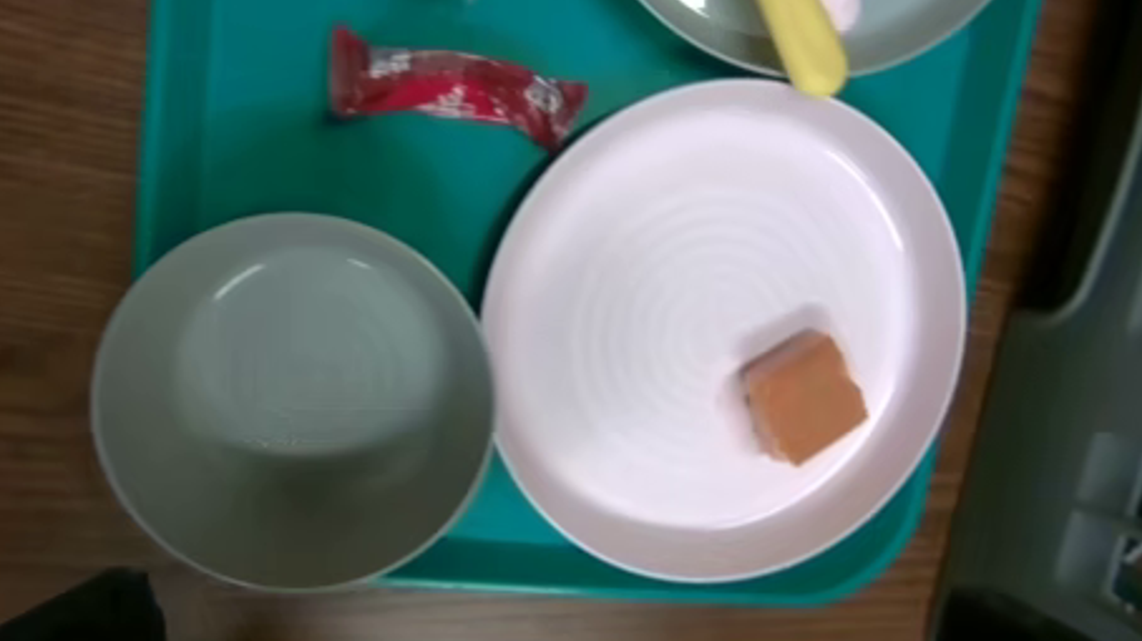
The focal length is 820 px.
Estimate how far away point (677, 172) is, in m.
0.30
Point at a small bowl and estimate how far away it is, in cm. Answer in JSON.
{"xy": [293, 403], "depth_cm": 29.3}
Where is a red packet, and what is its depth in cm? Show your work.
Location: (456, 84)
Endpoints: (330, 69), (571, 121)
Apparent size = √((571 - 330)² + (121 - 69)²) = 247 px
Real size ≈ 8.0 cm
Depth = focal length × real size / apparent size = 820 × 8.0 / 247 = 26.6 cm
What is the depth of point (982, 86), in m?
0.31
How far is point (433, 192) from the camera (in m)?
0.29
